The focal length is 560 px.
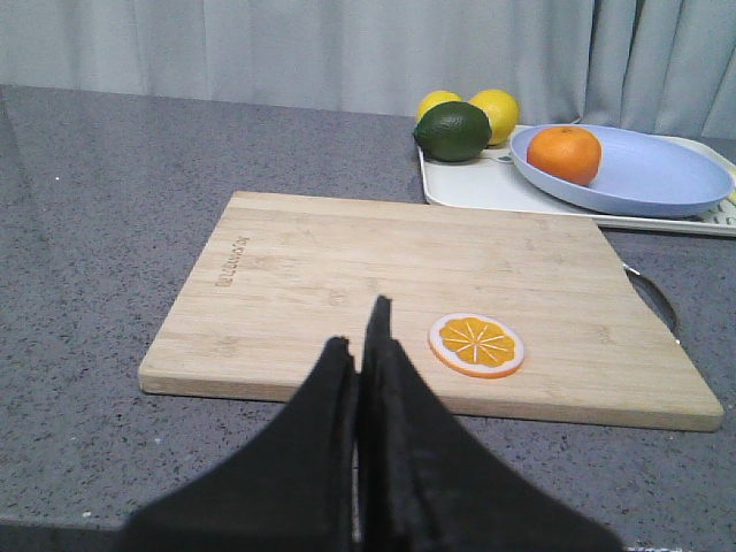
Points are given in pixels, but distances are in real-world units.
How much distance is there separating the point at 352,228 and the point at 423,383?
0.37m

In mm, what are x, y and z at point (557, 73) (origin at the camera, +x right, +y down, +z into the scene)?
(256, -242, 773)

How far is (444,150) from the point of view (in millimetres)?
625

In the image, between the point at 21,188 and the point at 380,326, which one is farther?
the point at 21,188

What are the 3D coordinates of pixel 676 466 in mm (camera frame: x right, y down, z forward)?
(163, 114, 301)

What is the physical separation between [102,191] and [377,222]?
26.2 cm

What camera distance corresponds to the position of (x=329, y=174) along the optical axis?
602 mm

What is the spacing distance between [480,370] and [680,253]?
11.38 inches

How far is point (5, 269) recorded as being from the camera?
41.2 centimetres

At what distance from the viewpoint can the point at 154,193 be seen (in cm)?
53.4

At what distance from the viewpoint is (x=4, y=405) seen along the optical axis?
0.999 ft

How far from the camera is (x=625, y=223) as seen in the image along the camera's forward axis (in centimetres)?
52.8

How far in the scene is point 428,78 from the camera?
2.551ft

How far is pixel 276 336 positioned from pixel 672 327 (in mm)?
278

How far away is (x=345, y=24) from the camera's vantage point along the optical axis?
0.74 m

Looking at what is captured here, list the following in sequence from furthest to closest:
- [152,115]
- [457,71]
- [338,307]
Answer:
[457,71] → [152,115] → [338,307]

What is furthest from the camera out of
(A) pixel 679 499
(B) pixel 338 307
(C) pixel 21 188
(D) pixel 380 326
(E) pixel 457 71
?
(E) pixel 457 71

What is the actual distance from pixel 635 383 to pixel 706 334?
0.371 feet

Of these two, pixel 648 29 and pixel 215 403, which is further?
pixel 648 29

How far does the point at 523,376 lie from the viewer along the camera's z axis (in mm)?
329

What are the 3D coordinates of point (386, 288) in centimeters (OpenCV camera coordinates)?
(1.3, 2.7, 39.7)

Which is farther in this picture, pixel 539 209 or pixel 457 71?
pixel 457 71

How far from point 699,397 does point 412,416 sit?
0.31 m
